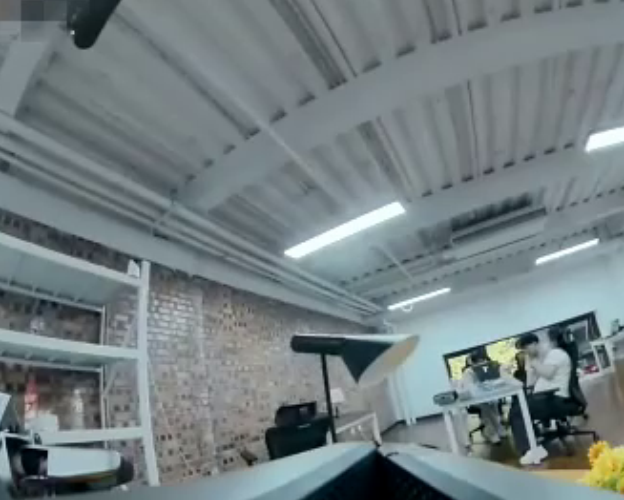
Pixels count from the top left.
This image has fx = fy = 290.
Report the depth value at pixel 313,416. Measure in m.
1.82
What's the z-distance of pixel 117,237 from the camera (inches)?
92
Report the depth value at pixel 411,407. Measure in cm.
480
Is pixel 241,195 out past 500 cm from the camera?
no
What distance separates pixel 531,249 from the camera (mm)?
4252
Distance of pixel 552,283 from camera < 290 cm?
no
